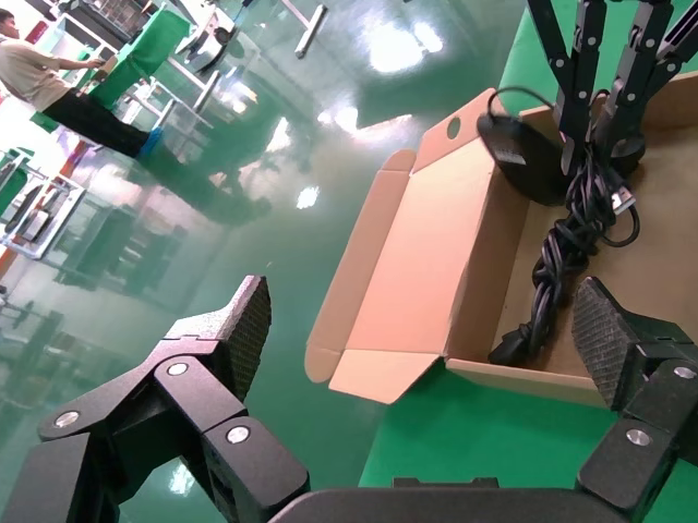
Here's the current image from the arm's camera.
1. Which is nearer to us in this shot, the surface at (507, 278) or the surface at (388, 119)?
surface at (507, 278)
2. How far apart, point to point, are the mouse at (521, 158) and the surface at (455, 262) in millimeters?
110
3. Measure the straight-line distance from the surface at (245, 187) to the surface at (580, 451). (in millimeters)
2445
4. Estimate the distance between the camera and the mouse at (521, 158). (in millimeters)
365
